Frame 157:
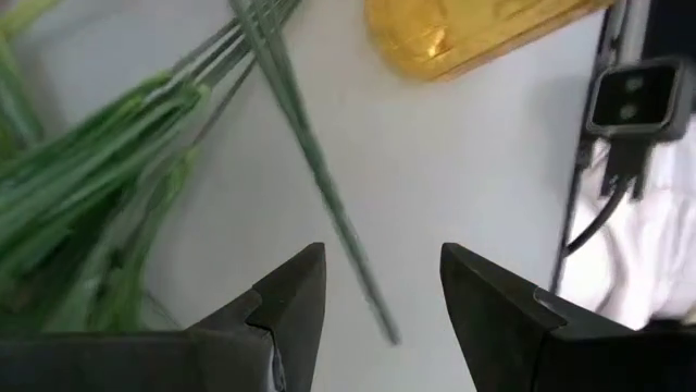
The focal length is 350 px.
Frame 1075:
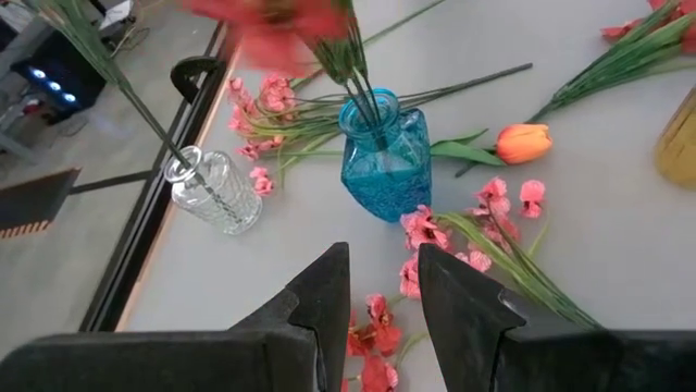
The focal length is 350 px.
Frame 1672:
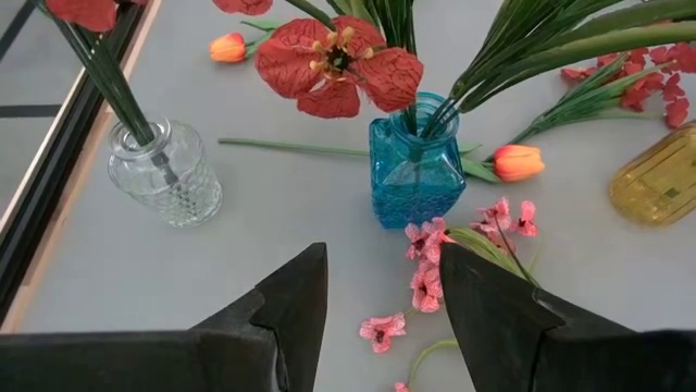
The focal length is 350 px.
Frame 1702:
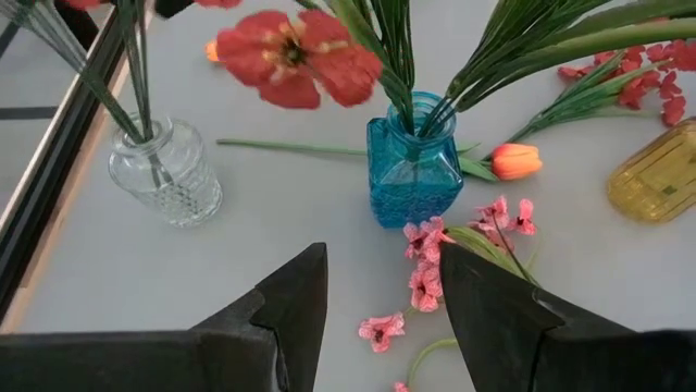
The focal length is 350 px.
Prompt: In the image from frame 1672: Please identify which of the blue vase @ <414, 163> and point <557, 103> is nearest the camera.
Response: the blue vase @ <414, 163>

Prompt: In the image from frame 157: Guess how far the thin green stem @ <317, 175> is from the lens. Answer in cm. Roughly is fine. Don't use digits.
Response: sixteen centimetres

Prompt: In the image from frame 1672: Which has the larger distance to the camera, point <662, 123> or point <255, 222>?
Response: point <662, 123>

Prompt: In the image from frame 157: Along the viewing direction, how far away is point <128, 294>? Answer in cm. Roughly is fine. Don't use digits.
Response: twelve centimetres

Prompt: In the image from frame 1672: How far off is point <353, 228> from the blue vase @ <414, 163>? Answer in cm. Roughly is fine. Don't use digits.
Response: eleven centimetres

